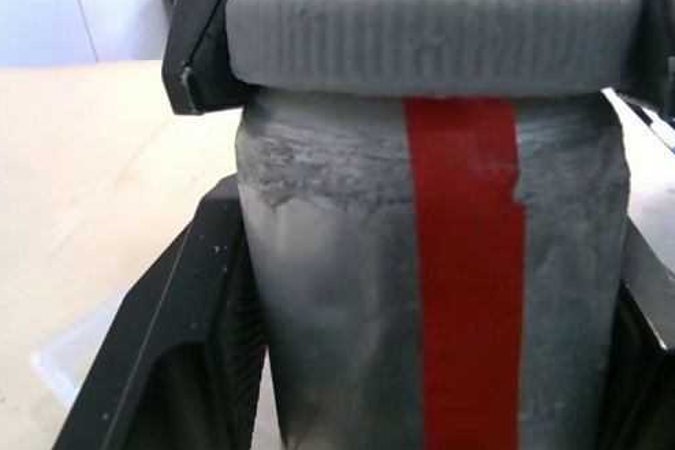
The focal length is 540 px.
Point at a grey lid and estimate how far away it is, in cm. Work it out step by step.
Pixel: (437, 38)
Endpoints: (228, 39), (631, 39)
Span in pixels = 631 - 228 = 403 px
True span ≈ 4.5 cm
Distance = focal length · true span / span in pixels = 540 · 4.5 / 403 = 6.0 cm
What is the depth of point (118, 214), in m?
0.34
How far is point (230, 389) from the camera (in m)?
0.06
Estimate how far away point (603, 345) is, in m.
0.06
